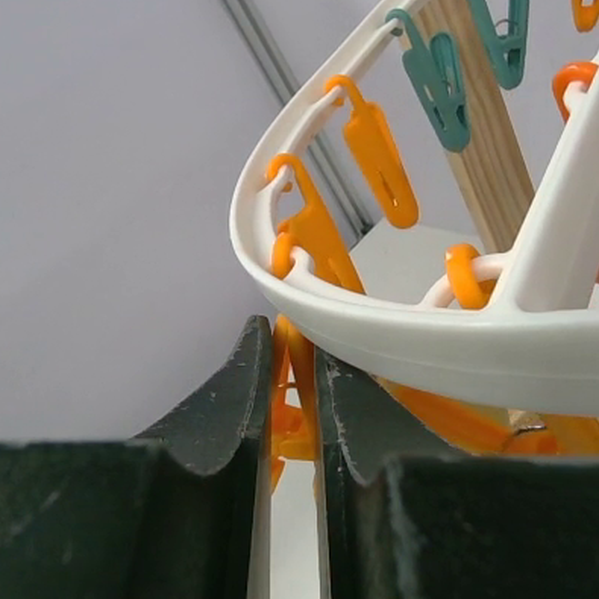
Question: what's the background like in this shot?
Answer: there's a plain, pale wall behind everything, with a thin metallic strip running down it.

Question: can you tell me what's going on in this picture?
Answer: a dark two-fingered gripper is right up by a white curved plastic hanger with orange and teal clips dangling from it.

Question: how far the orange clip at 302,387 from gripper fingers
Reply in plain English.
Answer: About 0.6 inches from the orange clip at 302,387.

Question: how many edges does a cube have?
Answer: twelve edges

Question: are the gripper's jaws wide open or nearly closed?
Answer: they're nearly closed, with just a narrow gap between them.

